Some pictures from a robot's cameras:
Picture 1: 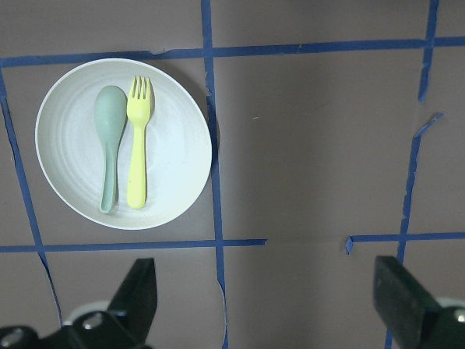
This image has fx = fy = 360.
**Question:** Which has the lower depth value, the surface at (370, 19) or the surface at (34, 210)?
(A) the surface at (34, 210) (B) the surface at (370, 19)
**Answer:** B

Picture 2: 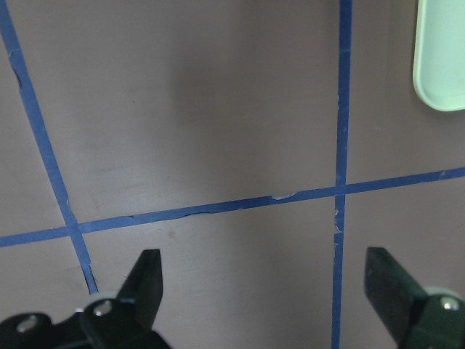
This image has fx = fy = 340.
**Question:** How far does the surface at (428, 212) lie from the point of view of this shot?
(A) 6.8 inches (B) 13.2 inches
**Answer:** B

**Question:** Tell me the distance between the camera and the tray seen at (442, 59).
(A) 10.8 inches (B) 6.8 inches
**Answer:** A

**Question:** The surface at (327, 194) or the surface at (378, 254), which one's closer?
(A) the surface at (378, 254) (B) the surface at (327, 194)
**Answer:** A

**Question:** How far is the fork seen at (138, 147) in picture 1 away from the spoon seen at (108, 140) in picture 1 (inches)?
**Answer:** 1.4 inches

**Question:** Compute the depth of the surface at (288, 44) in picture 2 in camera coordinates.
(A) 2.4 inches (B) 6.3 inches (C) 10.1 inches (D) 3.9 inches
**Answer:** C

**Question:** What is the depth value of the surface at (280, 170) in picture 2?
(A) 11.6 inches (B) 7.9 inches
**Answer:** A

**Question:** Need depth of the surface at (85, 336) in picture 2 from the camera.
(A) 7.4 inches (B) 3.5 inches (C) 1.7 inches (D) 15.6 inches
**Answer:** B

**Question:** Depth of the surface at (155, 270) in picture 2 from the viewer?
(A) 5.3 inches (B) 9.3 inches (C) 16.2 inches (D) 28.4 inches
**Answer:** A

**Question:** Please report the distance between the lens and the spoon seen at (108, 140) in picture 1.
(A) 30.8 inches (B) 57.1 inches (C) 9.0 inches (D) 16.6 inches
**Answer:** D

